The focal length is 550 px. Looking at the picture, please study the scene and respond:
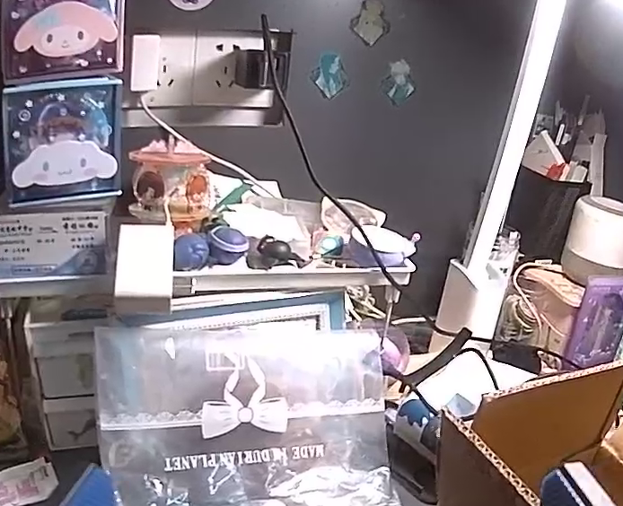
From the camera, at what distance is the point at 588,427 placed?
0.986 ft

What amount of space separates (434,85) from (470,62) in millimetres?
57

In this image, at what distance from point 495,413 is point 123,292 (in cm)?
24.2

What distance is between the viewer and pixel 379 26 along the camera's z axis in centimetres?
55.5

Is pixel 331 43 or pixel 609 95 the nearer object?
pixel 331 43

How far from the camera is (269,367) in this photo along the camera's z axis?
1.326 feet

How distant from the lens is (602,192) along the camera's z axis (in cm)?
65.9

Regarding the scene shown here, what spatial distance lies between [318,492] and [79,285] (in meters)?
0.23

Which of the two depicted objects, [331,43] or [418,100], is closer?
[331,43]

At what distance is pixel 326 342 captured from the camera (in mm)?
426

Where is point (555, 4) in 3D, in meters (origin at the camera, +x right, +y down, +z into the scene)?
(0.205, -0.219, 0.405)

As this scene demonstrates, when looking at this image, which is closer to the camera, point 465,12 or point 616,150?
point 465,12

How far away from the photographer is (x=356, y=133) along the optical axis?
1.940 ft

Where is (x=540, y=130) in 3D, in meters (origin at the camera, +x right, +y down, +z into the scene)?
(0.293, -0.164, 0.655)

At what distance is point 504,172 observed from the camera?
48.1 centimetres

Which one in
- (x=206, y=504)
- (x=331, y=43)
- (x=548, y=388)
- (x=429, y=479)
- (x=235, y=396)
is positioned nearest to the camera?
(x=548, y=388)

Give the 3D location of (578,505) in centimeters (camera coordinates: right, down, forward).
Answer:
(5.2, 4.8, 8.9)

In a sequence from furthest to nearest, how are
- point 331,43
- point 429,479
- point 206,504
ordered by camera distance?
point 331,43
point 429,479
point 206,504

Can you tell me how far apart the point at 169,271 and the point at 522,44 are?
20.11 inches

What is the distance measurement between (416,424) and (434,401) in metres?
0.02

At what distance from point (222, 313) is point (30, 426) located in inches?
7.58

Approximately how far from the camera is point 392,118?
59.9 cm

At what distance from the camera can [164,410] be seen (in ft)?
1.20
